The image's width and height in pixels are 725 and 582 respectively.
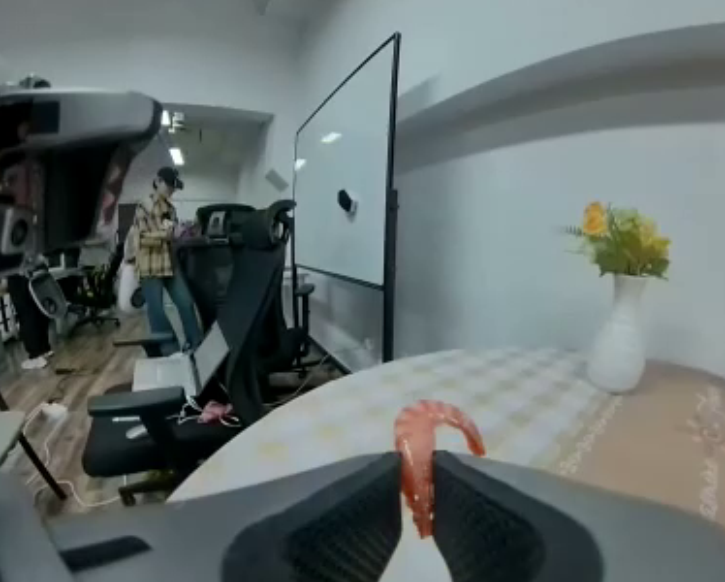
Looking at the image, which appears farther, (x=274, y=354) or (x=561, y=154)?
(x=274, y=354)

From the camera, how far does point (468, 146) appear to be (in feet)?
3.303

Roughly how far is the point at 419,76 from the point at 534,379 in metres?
1.144

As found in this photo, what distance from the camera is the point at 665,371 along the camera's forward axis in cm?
41.3

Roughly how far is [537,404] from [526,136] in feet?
2.688

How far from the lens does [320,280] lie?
2418mm

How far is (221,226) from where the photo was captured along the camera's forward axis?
3.919ft

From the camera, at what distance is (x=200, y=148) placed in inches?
199.00

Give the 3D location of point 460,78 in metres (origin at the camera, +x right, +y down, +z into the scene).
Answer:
(0.295, -0.707, 0.819)

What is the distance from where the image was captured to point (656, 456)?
0.212 meters

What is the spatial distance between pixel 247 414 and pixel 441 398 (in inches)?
28.34

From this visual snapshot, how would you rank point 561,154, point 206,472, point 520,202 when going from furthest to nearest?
point 520,202 → point 561,154 → point 206,472

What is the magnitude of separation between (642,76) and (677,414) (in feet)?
2.584

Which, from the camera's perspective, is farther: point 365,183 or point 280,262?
point 365,183

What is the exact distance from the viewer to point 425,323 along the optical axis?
4.322 feet

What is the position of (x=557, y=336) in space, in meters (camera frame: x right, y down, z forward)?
(0.573, 0.131, 0.739)

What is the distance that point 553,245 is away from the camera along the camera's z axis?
736 millimetres

